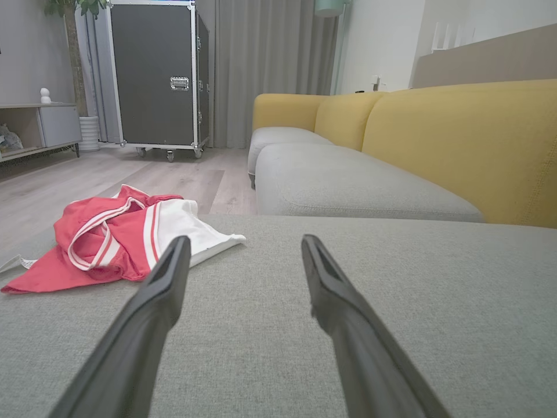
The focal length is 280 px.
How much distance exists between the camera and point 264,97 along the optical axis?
288.8 centimetres

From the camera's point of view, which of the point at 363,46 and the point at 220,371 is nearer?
the point at 220,371

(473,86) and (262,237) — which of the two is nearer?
(262,237)

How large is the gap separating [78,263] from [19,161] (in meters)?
2.927

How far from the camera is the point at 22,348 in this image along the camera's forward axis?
0.654 feet

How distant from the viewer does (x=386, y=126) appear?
1504 mm

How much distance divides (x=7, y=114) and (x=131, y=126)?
0.944 meters

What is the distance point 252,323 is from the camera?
0.829 ft

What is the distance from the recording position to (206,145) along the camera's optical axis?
12.030 ft

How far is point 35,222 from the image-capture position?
4.027 ft

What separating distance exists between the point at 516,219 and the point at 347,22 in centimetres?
312.9

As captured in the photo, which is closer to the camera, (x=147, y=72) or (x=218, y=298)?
(x=218, y=298)

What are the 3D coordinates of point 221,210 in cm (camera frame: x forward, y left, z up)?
(158.7, 32.3, -0.8)

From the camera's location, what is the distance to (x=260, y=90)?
141.58 inches

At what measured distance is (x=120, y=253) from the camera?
296 millimetres

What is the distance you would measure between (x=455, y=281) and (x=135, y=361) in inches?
14.73

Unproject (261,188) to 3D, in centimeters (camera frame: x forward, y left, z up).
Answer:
(110.5, 6.5, 7.9)

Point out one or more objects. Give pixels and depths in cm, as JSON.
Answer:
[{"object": "black wheeled case", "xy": [157, 75], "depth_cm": 238.5}]
